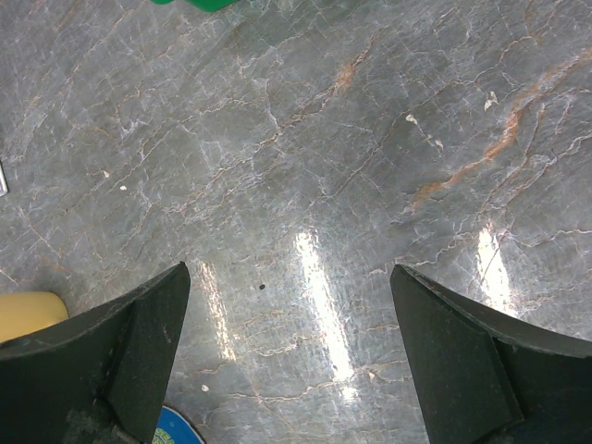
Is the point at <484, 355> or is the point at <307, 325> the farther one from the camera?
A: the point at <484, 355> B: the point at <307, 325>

B

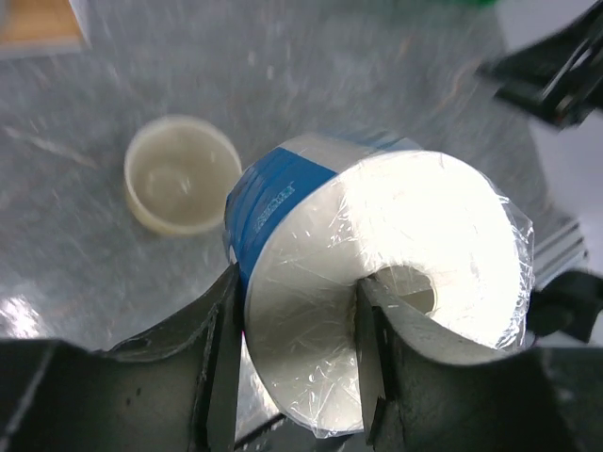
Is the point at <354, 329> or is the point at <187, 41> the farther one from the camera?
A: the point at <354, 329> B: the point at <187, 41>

B

